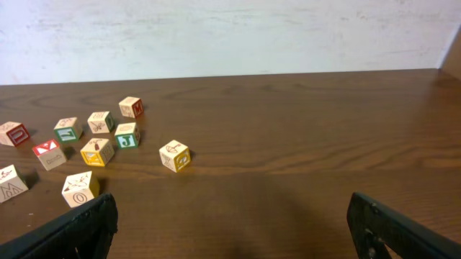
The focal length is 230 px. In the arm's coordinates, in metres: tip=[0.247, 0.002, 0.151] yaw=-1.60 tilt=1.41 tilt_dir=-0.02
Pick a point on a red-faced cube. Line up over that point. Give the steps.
Red-faced cube: pixel (132, 108)
Spot straight below the gripper: below the picture
Error right in the picture ≈ -0.193 m
Error up in the picture ≈ 0.330 m
Picture right, in the arm's axes = (cos(yaw), sin(yaw)) = (cos(-1.60), sin(-1.60)) = (-0.029, -1.000)
Picture up, in the arm's axes = (-sin(yaw), cos(yaw)) = (1.000, -0.029)
Move = error right * picture right + error up * picture up = -0.193 * (-0.029, -1.000) + 0.330 * (1.000, -0.029) = (0.336, 0.183) m
Goal = tip + move = (0.247, 0.002) + (0.336, 0.183) = (0.583, 0.185) m
Length of the move = sqrt(0.336^2 + 0.183^2) = 0.383 m
Already lined up (within 0.02 m)? 0.383 >= 0.02, so no
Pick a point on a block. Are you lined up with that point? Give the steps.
Block: pixel (175, 154)
Spot straight below the gripper: below the picture
Error right in the picture ≈ -0.083 m
Error up in the picture ≈ 0.190 m
Picture right, in the arm's axes = (cos(yaw), sin(yaw)) = (cos(-1.60), sin(-1.60)) = (-0.029, -1.000)
Picture up, in the arm's axes = (-sin(yaw), cos(yaw)) = (1.000, -0.029)
Move = error right * picture right + error up * picture up = -0.083 * (-0.029, -1.000) + 0.190 * (1.000, -0.029) = (0.192, 0.077) m
Goal = tip + move = (0.247, 0.002) + (0.192, 0.077) = (0.439, 0.079) m
Length of the move = sqrt(0.192^2 + 0.077^2) = 0.207 m
Lined up (within 0.02 m)? 0.207 >= 0.02, so no
